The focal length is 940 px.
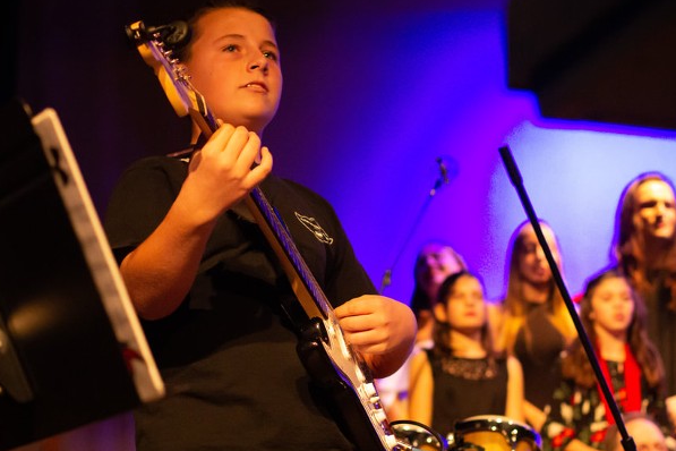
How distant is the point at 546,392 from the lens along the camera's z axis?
4.73 meters

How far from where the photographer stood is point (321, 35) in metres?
5.22

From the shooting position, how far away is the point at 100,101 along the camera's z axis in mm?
4190

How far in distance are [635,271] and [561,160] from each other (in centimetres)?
87

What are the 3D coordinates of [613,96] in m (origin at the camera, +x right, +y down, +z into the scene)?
(1.68, -0.79, 5.76)

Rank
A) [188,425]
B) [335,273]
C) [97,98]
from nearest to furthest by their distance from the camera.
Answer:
[188,425] < [335,273] < [97,98]

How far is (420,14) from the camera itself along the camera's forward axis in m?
5.55

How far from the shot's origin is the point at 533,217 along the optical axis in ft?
7.76

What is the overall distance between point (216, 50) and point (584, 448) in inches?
119

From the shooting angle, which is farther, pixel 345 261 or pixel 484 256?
pixel 484 256

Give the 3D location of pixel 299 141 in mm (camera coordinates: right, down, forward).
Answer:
(-203, -444, 4971)

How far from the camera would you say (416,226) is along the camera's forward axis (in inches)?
214

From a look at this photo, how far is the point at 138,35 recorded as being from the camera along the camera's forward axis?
1.69 m

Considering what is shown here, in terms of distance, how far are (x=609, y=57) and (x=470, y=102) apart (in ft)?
2.78

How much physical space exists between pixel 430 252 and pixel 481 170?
649 mm

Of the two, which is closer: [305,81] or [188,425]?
[188,425]

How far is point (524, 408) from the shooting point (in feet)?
15.1

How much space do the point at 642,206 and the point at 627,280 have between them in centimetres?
48

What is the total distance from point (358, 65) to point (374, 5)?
1.22 ft

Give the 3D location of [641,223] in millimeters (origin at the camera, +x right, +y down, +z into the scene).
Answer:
(1766, -10, 5485)

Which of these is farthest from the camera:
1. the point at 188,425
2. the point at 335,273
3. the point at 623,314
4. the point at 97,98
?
the point at 623,314

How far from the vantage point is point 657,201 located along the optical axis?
5.50m

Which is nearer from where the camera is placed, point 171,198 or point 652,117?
point 171,198
